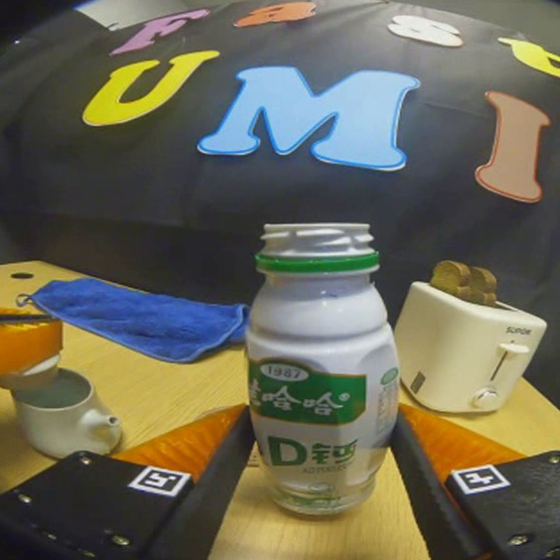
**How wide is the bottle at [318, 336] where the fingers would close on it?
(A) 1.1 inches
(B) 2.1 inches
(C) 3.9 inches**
B

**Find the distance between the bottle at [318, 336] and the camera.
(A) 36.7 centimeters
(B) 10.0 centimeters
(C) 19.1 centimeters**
B

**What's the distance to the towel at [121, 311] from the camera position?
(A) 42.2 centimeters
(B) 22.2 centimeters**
A

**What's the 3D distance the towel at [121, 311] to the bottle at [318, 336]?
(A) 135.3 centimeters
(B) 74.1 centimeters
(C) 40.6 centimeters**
C

